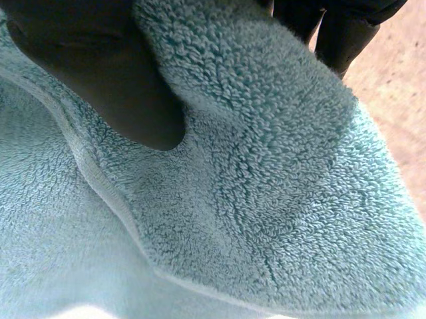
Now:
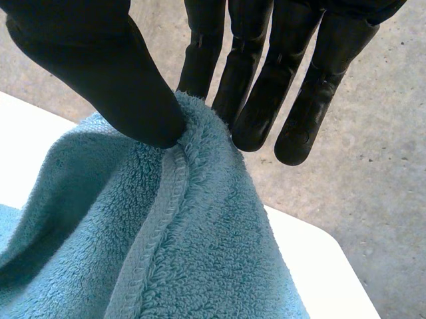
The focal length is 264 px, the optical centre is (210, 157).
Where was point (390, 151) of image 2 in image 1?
out of view
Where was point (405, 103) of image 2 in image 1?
out of view
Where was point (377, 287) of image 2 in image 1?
out of view
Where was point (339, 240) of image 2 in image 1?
out of view
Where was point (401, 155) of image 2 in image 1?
out of view
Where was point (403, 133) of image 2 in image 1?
out of view
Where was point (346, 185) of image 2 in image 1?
out of view
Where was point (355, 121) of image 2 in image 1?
out of view
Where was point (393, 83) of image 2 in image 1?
out of view
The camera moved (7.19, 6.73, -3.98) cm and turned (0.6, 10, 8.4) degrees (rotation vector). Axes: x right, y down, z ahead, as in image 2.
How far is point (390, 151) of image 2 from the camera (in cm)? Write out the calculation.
In image 1: out of view, so can't triangulate
Depth ≈ 61.5 cm
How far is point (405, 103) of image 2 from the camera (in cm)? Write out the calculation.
In image 1: out of view, so can't triangulate
Depth ≈ 58.7 cm
